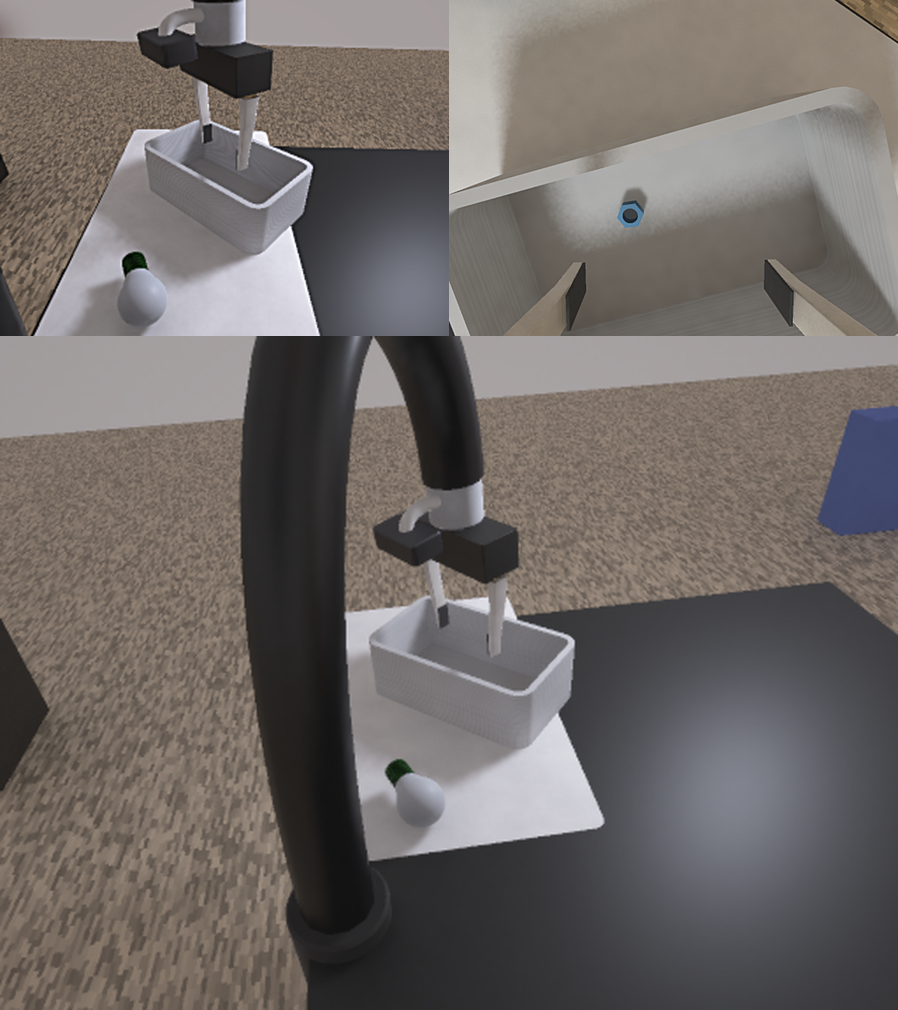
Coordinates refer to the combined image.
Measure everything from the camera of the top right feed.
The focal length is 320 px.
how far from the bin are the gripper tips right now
The bin is located 3.0 in from the end effector's fingertips.
